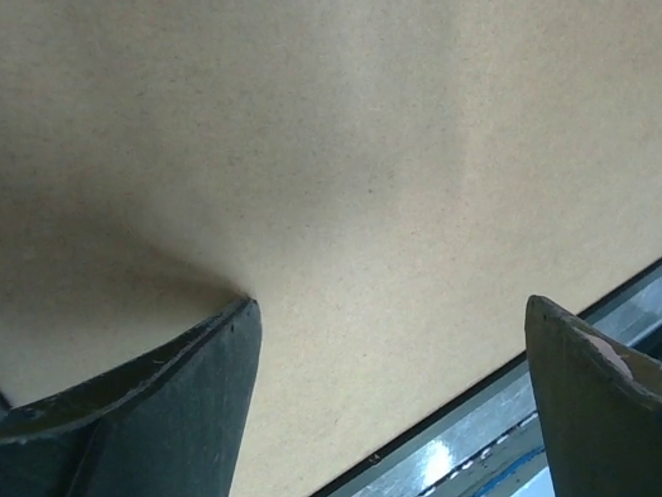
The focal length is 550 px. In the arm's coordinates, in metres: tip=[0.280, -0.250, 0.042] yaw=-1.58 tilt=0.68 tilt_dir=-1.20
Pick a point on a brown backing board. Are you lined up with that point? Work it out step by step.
Brown backing board: at (185, 122)
Going straight down, the gripper lands at: (338, 261)
Gap right in the picture: about -0.035 m
Gap up in the picture: about 0.056 m
Picture right, in the arm's axes = (cos(yaw), sin(yaw)) = (cos(-1.58), sin(-1.58)) = (-0.009, -1.000)
Picture up, in the arm's axes = (-sin(yaw), cos(yaw)) = (1.000, -0.009)
Move = gap right * picture right + gap up * picture up = -0.035 * (-0.009, -1.000) + 0.056 * (1.000, -0.009) = (0.056, 0.034) m
New position = tip + move = (0.280, -0.250) + (0.056, 0.034) = (0.336, -0.216) m
Length of the move = sqrt(0.056^2 + 0.034^2) = 0.066 m
Lined up (within 0.02 m)? 0.066 >= 0.02, so no
